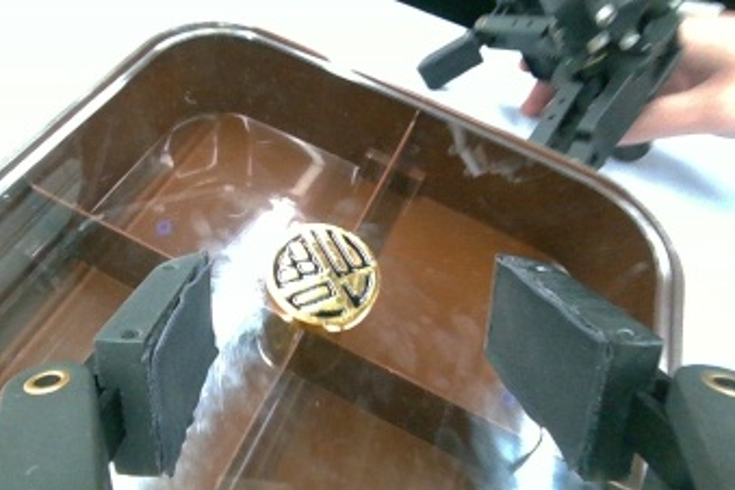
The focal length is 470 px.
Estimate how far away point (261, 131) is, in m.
0.270
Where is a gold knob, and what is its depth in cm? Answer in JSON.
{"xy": [324, 274], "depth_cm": 13.1}
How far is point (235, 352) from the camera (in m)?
0.207
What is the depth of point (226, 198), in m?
0.245
